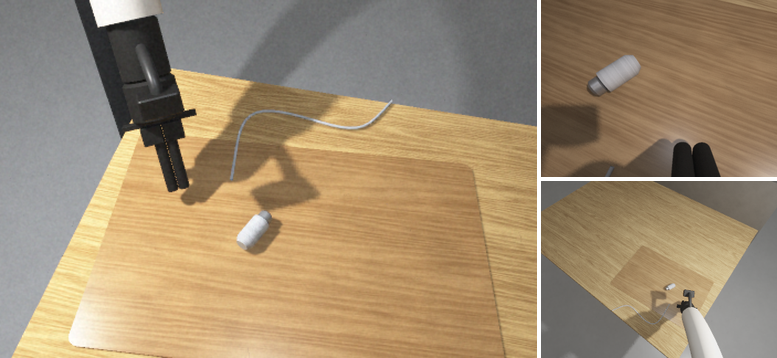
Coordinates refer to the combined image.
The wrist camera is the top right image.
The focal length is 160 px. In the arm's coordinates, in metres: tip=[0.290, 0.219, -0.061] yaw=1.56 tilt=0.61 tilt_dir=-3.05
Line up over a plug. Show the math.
Plug: at (614, 74)
Where the gripper would land if lowered straight down: (691, 155)
Gap right in the image ≈ -0.076 m
Gap up in the image ≈ 0.073 m
Image right, in the arm's axes = (cos(yaw), sin(yaw)) = (cos(1.56), sin(1.56)) = (0.011, 1.000)
Image up, in the arm's axes = (-sin(yaw), cos(yaw)) = (-1.000, 0.011)
Move = gap right * image right + gap up * image up = -0.076 * (0.011, 1.000) + 0.073 * (-1.000, 0.011) = (-0.074, -0.075) m
Goal = tip + move = (0.290, 0.219) + (-0.074, -0.075) = (0.216, 0.144) m
Distance to move = sqrt((-0.074)^2 + (-0.075)^2) = 0.105 m
Lined up before the move (within 0.02 m)? 0.105 >= 0.02, so no
